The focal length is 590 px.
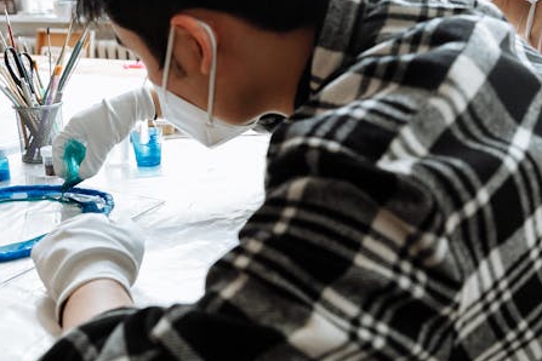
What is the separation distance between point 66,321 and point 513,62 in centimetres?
45

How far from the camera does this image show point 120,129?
1.05 meters

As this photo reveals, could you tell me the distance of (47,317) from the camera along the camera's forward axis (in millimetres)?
614

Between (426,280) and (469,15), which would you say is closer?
(426,280)

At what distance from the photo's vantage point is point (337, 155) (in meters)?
0.36

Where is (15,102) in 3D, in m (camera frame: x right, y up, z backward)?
(-0.47, 0.14, -1.08)

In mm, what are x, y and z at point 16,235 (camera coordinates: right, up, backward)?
(-345, -75, -795)

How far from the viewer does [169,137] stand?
4.22 feet

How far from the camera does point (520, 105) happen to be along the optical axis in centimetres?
42

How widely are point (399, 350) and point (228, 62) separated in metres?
0.32

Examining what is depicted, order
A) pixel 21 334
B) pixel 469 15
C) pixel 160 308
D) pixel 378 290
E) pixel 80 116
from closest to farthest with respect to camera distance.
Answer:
pixel 378 290, pixel 160 308, pixel 469 15, pixel 21 334, pixel 80 116

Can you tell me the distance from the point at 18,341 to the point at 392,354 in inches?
15.4

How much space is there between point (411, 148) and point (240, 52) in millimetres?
239

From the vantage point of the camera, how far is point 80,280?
1.92 feet

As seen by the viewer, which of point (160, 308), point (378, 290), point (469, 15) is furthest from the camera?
point (469, 15)

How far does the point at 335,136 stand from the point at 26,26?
399 cm

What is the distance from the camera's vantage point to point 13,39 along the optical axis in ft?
3.66

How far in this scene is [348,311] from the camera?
1.16 ft

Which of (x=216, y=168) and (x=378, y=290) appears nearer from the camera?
(x=378, y=290)

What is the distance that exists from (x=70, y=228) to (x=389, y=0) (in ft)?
1.40

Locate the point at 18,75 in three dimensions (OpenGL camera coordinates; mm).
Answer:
(-464, 193, -1075)

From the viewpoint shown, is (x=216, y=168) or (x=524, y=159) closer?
(x=524, y=159)

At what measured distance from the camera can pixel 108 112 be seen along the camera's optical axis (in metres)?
1.04
